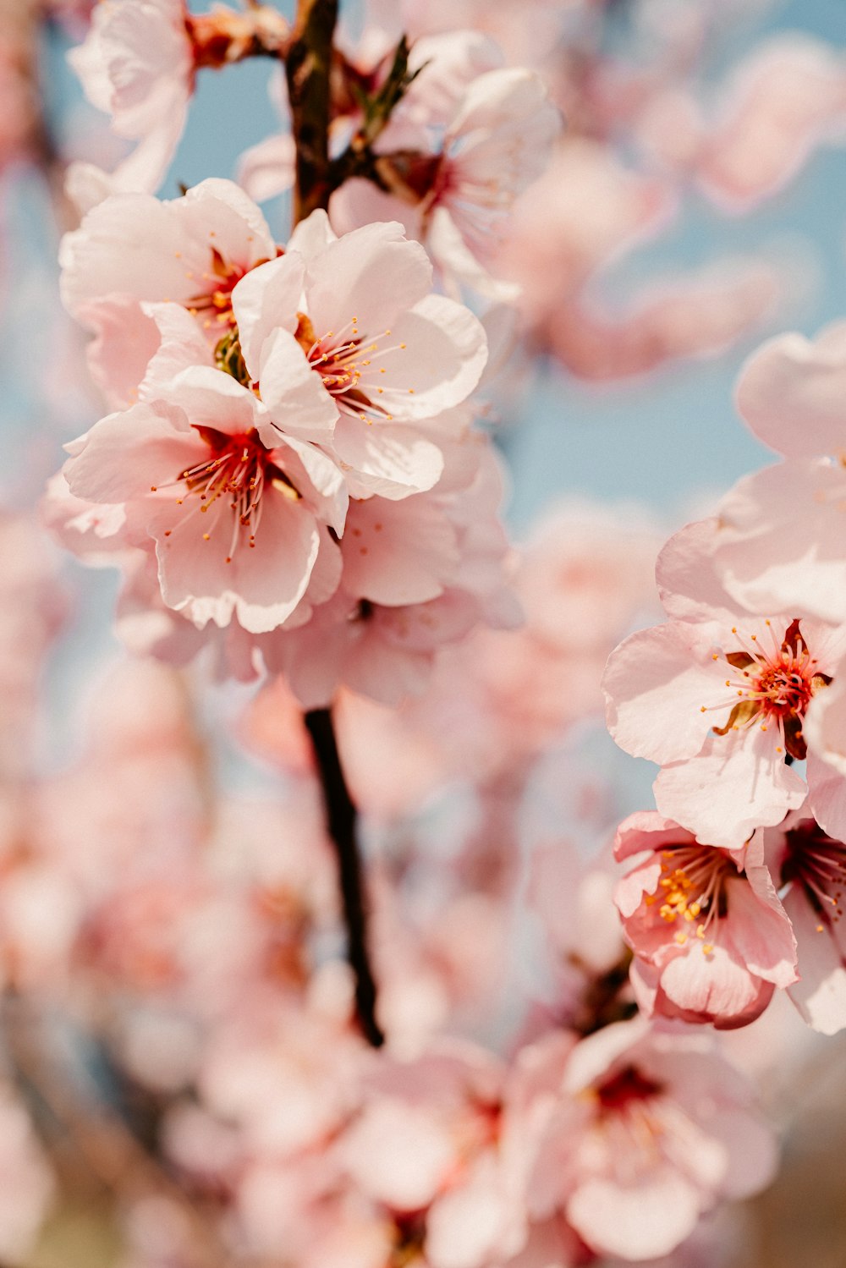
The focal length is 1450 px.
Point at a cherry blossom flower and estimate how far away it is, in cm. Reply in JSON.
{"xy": [359, 353], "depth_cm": 21.2}
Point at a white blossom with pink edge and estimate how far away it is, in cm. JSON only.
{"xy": [213, 498], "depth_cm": 20.8}
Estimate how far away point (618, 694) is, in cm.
19.8
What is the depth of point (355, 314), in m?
0.206
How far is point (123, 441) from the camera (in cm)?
19.5
